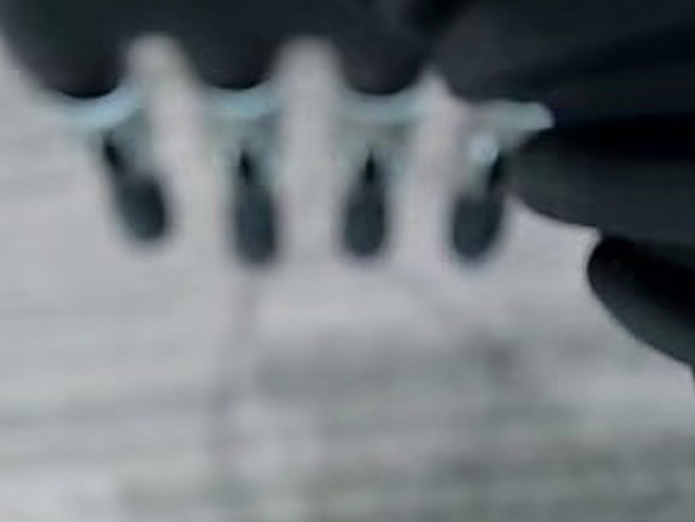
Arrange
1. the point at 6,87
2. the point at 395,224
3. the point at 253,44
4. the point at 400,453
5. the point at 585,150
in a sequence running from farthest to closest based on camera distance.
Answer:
1. the point at 6,87
2. the point at 395,224
3. the point at 400,453
4. the point at 253,44
5. the point at 585,150

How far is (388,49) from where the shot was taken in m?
0.111

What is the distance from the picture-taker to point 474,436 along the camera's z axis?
273 millimetres

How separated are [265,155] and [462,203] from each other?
0.045 m

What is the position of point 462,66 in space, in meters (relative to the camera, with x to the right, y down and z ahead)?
(0.012, -0.019, 0.081)

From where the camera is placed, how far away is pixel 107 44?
0.105 m

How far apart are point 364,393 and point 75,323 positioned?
130mm

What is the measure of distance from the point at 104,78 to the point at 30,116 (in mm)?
285

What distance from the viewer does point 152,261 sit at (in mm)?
327

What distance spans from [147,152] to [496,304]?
181 millimetres

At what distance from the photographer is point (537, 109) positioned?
8.2 centimetres

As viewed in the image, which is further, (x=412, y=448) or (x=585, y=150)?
(x=412, y=448)

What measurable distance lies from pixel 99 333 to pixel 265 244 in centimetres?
16.5

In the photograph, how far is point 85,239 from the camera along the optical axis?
1.108 feet

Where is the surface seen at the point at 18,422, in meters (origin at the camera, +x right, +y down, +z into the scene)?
(-0.138, 0.068, 0.309)

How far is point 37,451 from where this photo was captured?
0.989ft

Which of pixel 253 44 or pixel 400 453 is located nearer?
pixel 253 44

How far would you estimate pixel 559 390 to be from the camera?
0.274 m

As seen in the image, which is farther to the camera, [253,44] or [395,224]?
[395,224]

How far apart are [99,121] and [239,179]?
0.034 meters

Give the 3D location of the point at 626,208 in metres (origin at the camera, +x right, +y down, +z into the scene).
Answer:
(0.027, -0.005, 0.076)

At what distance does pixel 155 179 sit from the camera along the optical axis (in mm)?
149

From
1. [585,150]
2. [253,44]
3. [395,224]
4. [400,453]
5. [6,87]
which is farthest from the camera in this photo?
[6,87]
